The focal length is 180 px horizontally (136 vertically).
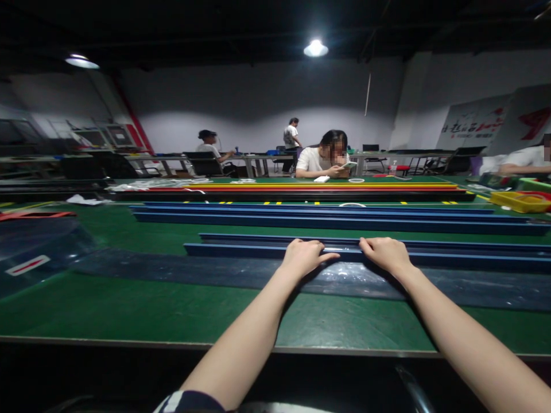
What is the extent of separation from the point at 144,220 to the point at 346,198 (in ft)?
2.557

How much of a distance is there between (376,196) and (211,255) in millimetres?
733

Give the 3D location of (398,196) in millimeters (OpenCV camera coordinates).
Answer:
(572, -63, 763)

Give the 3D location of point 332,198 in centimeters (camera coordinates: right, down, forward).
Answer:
(26.4, -4.7, 80.8)

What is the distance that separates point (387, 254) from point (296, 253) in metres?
0.172

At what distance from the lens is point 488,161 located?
135.0cm

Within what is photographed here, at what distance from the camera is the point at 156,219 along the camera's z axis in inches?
27.65

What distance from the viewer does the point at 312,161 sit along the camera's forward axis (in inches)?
57.48

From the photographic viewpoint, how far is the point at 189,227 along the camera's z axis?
63.1 centimetres

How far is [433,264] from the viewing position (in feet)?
1.046

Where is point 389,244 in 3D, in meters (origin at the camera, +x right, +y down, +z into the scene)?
(0.218, 0.097, 0.316)

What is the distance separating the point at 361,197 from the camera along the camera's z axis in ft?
2.576

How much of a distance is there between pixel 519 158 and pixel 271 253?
6.518ft

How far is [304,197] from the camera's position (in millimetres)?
845

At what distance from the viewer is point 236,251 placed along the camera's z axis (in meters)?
0.463

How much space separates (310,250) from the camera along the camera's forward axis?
1.126 ft
